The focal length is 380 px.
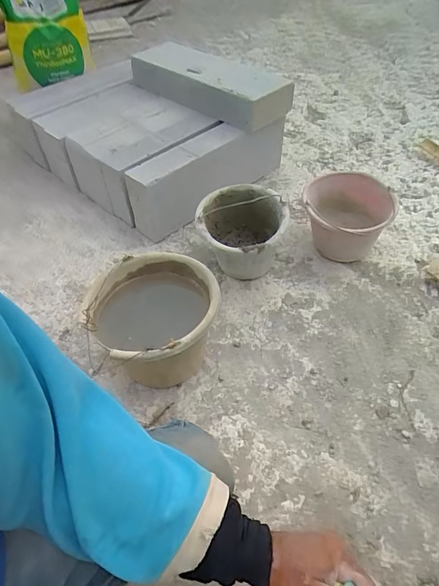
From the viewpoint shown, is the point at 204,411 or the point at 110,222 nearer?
the point at 204,411

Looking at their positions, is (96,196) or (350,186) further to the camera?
(96,196)

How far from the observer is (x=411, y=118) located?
171.6 cm

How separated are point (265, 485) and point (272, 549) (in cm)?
35.8

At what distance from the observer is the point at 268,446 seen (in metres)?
0.751

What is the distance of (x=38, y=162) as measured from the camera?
4.675 ft

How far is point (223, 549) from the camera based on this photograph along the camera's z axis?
360mm

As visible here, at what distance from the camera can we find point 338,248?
1024mm

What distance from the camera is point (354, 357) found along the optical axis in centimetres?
87.6

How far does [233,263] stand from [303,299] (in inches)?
7.96

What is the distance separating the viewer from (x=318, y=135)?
5.184 ft

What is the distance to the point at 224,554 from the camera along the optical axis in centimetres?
36.0

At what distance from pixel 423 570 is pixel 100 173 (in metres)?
1.172

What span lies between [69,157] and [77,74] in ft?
1.603

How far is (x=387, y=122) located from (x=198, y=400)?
153.3cm

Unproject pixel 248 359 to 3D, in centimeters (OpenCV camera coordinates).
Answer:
(6.6, 15.4, 88.7)

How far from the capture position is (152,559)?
362 mm

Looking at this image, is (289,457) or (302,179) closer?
(289,457)

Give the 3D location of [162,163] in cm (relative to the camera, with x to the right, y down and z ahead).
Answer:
(-15.8, -35.9, 106.8)

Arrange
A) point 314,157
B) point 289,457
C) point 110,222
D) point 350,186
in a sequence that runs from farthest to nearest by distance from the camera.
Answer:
point 314,157 → point 110,222 → point 350,186 → point 289,457

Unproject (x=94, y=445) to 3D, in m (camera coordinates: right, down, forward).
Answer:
(-0.121, 0.148, 0.372)

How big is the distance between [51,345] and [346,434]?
0.619 metres

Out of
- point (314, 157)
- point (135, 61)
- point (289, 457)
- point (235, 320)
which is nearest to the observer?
point (289, 457)
